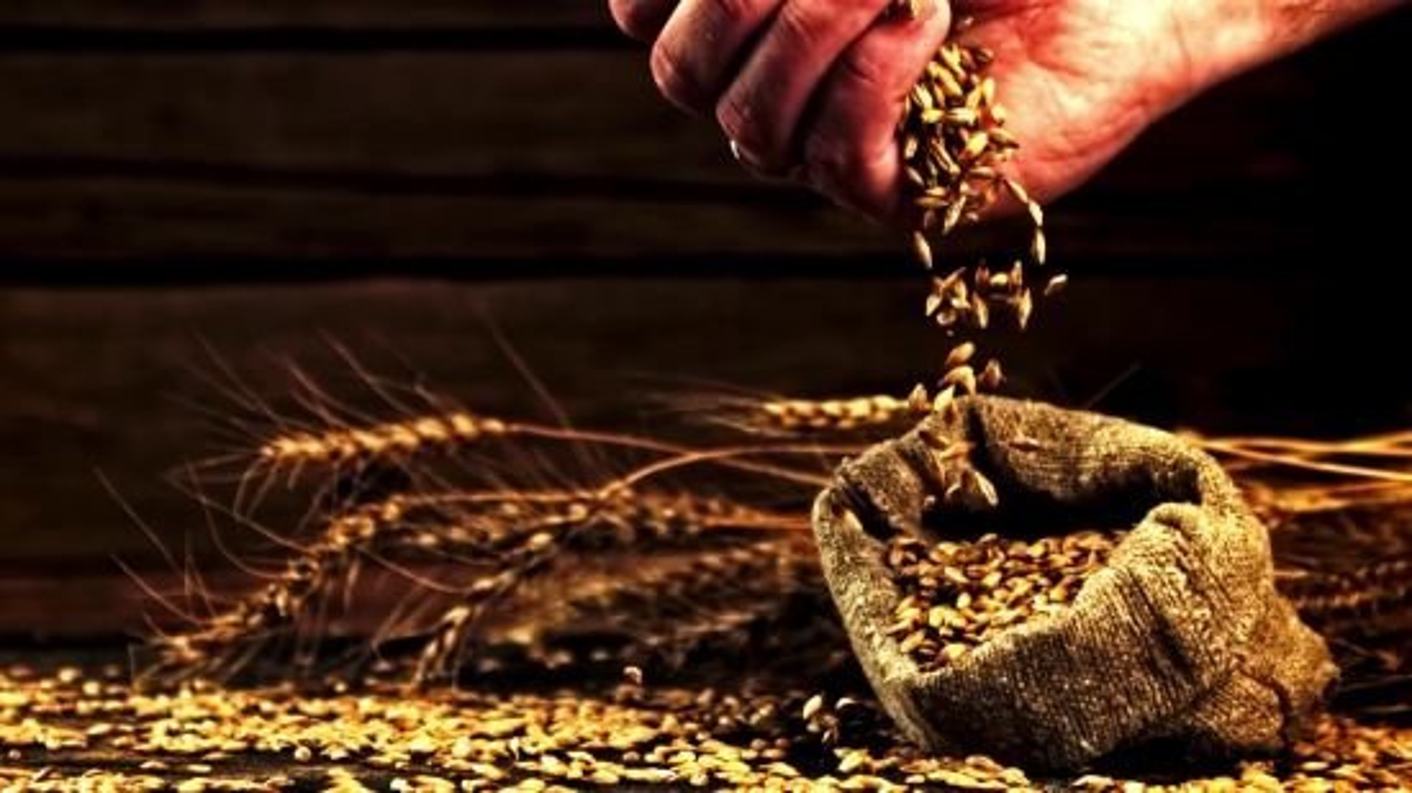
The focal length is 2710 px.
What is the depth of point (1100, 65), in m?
0.681
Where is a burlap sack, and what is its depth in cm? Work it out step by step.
Location: (1118, 630)
Edges: (820, 501), (1333, 686)
Span in the image = √((1333 - 820)² + (686 - 501)²) = 545 px
Physical span ≈ 12.0 cm
Distance = focal length × physical span / span in the image = 2710 × 12.0 / 545 = 59.7 cm
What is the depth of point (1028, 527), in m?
0.647
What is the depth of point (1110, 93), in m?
0.685
